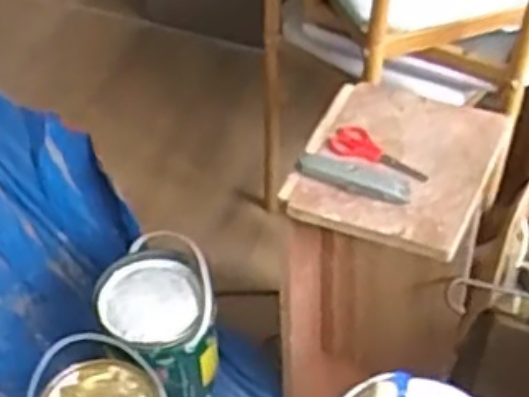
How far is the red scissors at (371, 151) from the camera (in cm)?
128.5
